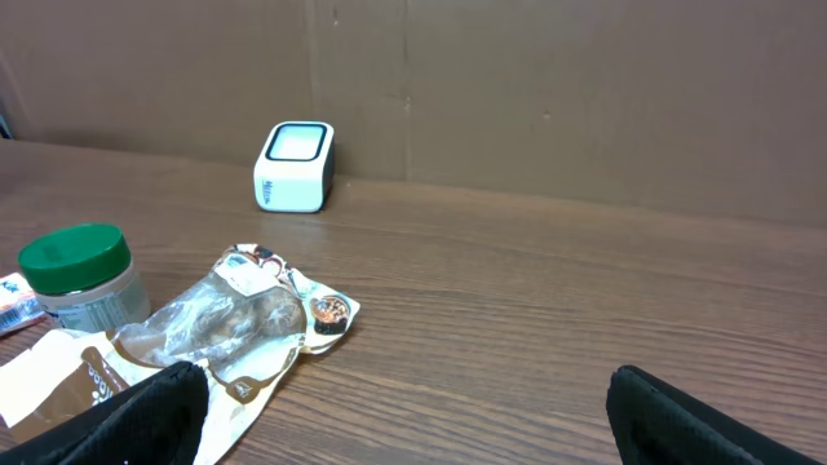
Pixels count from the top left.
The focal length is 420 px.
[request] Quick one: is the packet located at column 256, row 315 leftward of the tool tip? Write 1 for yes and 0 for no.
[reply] 1
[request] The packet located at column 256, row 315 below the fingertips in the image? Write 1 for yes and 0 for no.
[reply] 0.
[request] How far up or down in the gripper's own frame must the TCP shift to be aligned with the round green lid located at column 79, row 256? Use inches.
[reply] Shift 2.8 in down.
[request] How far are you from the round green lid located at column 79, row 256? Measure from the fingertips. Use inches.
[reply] 12.5 in in a straight line.
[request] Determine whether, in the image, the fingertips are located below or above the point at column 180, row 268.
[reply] In the image, the fingertips are below the point at column 180, row 268.
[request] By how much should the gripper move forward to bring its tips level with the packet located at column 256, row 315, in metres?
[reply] 0.198 m.
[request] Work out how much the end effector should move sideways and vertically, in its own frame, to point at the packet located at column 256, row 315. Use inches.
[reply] Shift 4.8 in left and 4.9 in down.
